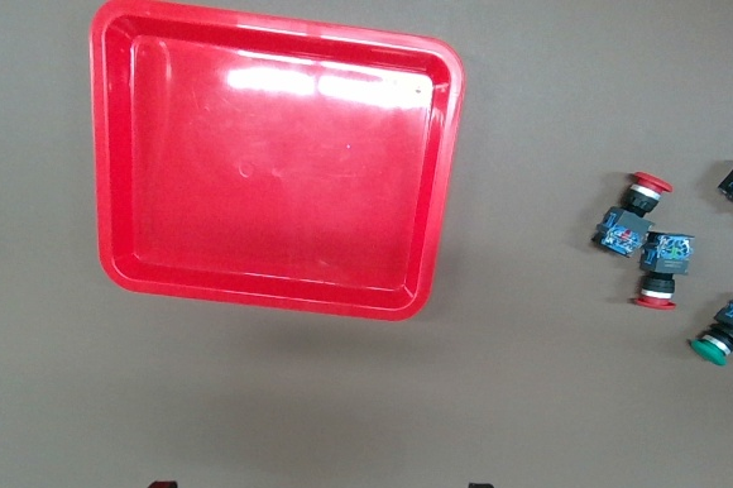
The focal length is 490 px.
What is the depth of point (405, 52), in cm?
43.3
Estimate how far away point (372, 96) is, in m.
0.465
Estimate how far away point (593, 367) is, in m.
0.553
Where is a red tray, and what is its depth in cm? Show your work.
Location: (277, 166)
Endpoints: (95, 139), (447, 186)
Apparent span = sqrt((447 - 95)^2 + (186 - 139)^2) = 355 px
Real span ≈ 33.2 cm
Distance from the camera = focal length * real span / apparent span = 490 * 33.2 / 355 = 45.8 cm
